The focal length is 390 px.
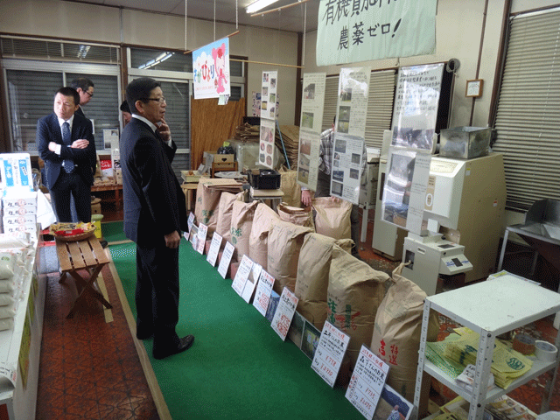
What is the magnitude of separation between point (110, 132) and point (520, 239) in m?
5.70

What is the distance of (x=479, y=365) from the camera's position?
1.38 meters

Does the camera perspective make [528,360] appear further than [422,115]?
No

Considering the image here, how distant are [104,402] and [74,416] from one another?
5.9 inches

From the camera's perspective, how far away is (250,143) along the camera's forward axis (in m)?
6.29

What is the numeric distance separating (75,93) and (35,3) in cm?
285

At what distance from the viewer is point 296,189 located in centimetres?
471

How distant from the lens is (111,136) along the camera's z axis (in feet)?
19.8

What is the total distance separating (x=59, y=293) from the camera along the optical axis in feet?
11.0

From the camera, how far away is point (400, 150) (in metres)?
2.27

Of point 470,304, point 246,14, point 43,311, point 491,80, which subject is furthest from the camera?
point 246,14

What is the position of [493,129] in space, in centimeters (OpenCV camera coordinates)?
(217, -82, 391)

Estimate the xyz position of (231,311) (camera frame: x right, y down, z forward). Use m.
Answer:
(-0.39, 0.80, 3.07)

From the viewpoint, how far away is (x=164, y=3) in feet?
18.2

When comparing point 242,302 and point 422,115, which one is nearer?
point 422,115

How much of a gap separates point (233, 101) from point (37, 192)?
13.4 ft

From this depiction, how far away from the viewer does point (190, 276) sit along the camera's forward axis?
367 cm

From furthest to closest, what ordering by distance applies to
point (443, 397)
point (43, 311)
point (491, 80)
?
point (491, 80) > point (43, 311) > point (443, 397)

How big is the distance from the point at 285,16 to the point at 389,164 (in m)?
4.64

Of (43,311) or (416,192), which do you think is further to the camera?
(43,311)

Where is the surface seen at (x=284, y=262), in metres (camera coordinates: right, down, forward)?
(0.03, 0.37, 2.73)

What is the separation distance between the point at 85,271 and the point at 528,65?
465cm

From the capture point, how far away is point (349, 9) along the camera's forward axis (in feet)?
7.45
